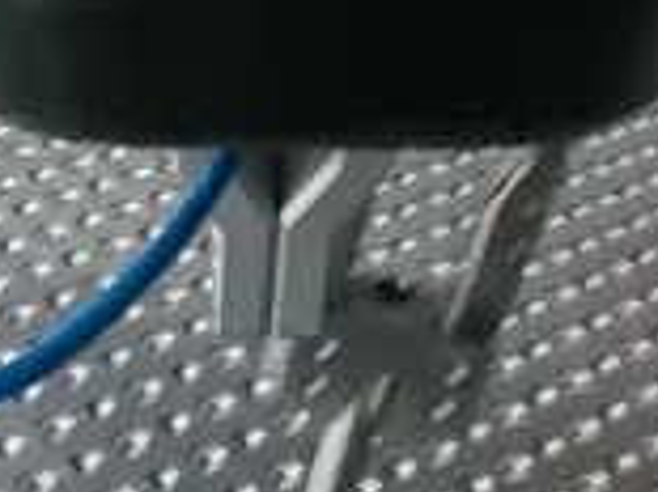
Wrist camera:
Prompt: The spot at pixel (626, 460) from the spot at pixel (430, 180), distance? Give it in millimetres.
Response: They're about 131 millimetres apart.

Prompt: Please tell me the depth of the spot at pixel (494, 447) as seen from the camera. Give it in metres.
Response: About 0.353 metres.

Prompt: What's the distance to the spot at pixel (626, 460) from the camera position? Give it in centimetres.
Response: I'd say 36.3 centimetres.

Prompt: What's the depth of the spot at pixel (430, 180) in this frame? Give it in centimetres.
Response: The depth is 45.6 centimetres.

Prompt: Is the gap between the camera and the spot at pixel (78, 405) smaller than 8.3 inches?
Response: no

